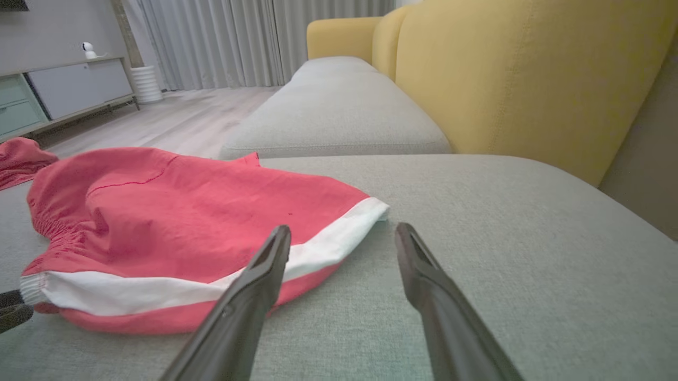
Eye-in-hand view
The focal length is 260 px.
[request] If I'm looking through this camera, how far away is point (482, 92)?
Options: 53.4 centimetres | 18.2 centimetres | 31.1 centimetres
[reply] 53.4 centimetres
[request] How far away does the yellow backrest at (530, 79) sit from the point where this was shot?
Options: 127.0 centimetres | 76.2 centimetres | 45.7 centimetres | 211.8 centimetres
[reply] 45.7 centimetres
[request] Does point (194, 179) sit beyond the 50 centimetres mark from the camera?
Options: No | Yes
[reply] No
[request] Camera-to-point (80, 314) range?
Options: 25.9 centimetres | 9.4 centimetres | 15.6 centimetres | 5.6 centimetres
[reply] 15.6 centimetres
